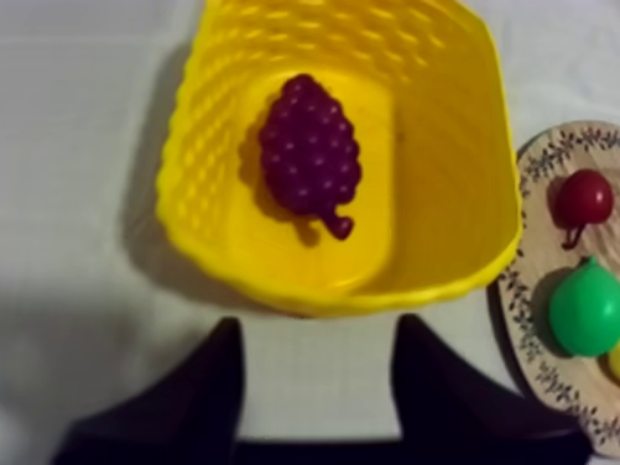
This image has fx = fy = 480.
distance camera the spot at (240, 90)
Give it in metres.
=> 0.361m
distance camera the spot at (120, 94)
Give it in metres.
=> 0.359m
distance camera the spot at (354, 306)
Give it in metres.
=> 0.216m
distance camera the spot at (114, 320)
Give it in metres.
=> 0.305m
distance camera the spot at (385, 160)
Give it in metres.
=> 0.374m
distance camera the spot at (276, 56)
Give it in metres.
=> 0.367m
